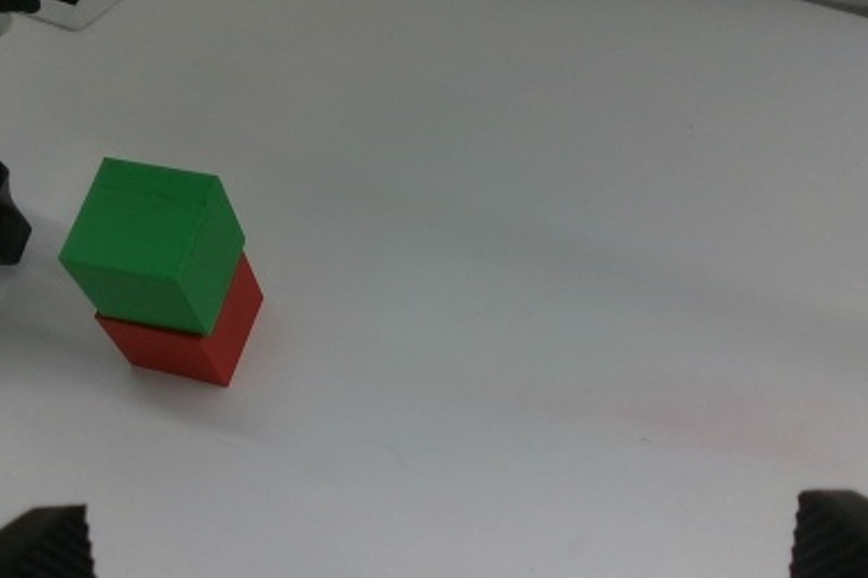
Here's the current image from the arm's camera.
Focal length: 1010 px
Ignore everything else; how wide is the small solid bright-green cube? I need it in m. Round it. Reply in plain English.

I'd put it at 0.07m.

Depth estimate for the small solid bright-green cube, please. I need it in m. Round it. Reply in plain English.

Close to 0.40m.

